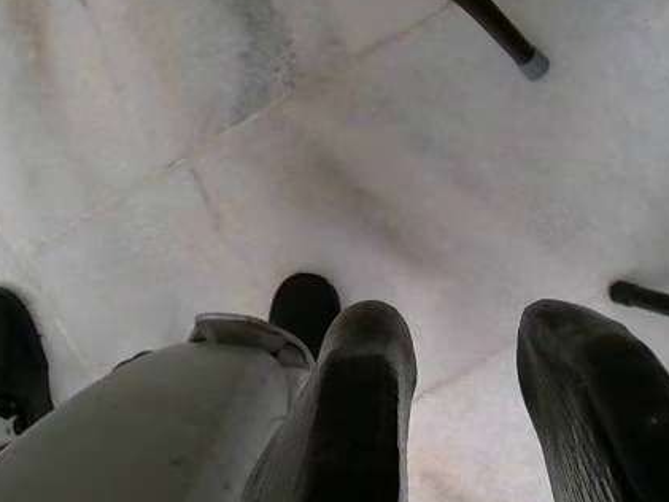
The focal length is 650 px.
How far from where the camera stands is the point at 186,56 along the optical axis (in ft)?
2.181

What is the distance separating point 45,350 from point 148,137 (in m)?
0.237

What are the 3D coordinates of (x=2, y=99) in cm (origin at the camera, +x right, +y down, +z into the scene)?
(-32.7, -15.0, 67.5)

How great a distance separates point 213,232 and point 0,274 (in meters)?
0.215

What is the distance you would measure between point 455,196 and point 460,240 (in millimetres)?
45

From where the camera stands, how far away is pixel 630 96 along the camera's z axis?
0.640 metres

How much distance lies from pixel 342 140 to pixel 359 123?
25 millimetres

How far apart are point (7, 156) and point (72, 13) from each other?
15.6 centimetres

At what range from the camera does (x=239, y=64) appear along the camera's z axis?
0.661 meters

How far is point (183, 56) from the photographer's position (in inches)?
26.18

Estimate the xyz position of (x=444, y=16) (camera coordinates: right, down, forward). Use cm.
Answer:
(11.2, -23.7, 65.1)

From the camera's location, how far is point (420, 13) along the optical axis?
652 mm

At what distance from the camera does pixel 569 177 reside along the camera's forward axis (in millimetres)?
641

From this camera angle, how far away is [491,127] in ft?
2.119

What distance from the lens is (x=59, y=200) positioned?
668 millimetres

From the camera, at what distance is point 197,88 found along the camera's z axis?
66.3cm

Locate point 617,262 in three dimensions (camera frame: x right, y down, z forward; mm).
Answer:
(293, 12, 637)

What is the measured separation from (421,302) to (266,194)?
191 mm
